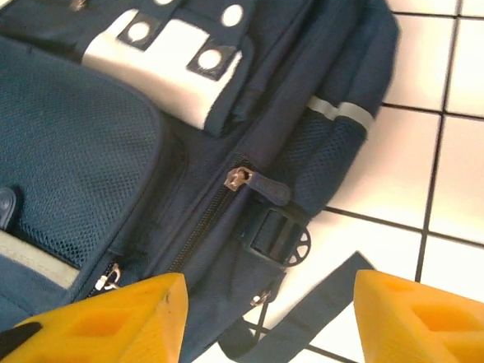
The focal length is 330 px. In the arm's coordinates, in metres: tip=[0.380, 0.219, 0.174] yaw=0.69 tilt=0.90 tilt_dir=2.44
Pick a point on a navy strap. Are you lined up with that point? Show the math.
Navy strap: pixel (332, 296)
Where the gripper would land if it went straight down: (317, 301)
Gap right in the picture ≈ 0.010 m
Gap up in the picture ≈ 0.003 m
Picture right, in the arm's axes = (cos(yaw), sin(yaw)) = (cos(0.69), sin(0.69)) = (0.771, 0.637)
Picture up, in the arm's axes = (-sin(yaw), cos(yaw)) = (-0.637, 0.771)
Move = gap right × picture right + gap up × picture up = 0.010 × (0.771, 0.637) + 0.003 × (-0.637, 0.771) = (0.006, 0.009) m
Target = tip + move = (0.380, 0.219) + (0.006, 0.009) = (0.386, 0.228) m
Length of the move = √(0.006² + 0.009²) = 0.011 m
Lined up (within 0.02 m)? 0.011 < 0.02, so yes
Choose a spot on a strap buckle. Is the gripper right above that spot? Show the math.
Strap buckle: pixel (278, 239)
Where the gripper would land if it went straight down: (317, 301)
Gap right in the picture ≈ -0.016 m
Gap up in the picture ≈ 0.034 m
Picture right, in the arm's axes = (cos(yaw), sin(yaw)) = (cos(0.69), sin(0.69)) = (0.771, 0.637)
Picture up, in the arm's axes = (-sin(yaw), cos(yaw)) = (-0.637, 0.771)
Move = gap right × picture right + gap up × picture up = -0.016 × (0.771, 0.637) + 0.034 × (-0.637, 0.771) = (-0.034, 0.016) m
Target = tip + move = (0.380, 0.219) + (-0.034, 0.016) = (0.346, 0.235) m
Length of the move = √((-0.034)² + 0.016²) = 0.038 m
Lined up (within 0.02 m)? 0.038 ≥ 0.02, so no
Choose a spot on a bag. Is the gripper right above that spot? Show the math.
Bag: pixel (136, 192)
Where the gripper would land if it went straight down: (317, 301)
Gap right in the picture ≈ -0.075 m
Gap up in the picture ≈ 0.049 m
Picture right, in the arm's axes = (cos(yaw), sin(yaw)) = (cos(0.69), sin(0.69)) = (0.771, 0.637)
Picture up, in the arm's axes = (-sin(yaw), cos(yaw)) = (-0.637, 0.771)
Move = gap right × picture right + gap up × picture up = -0.075 × (0.771, 0.637) + 0.049 × (-0.637, 0.771) = (-0.089, -0.010) m
Target = tip + move = (0.380, 0.219) + (-0.089, -0.010) = (0.291, 0.209) m
Length of the move = √((-0.089)² + (-0.010)²) = 0.090 m
Lined up (within 0.02 m)? 0.090 ≥ 0.02, so no
